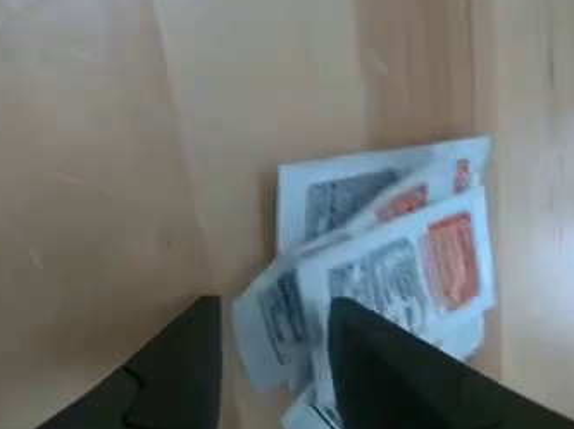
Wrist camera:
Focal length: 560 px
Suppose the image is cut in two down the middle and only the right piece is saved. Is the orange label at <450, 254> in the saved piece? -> Yes
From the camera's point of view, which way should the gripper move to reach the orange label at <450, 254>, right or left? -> Right
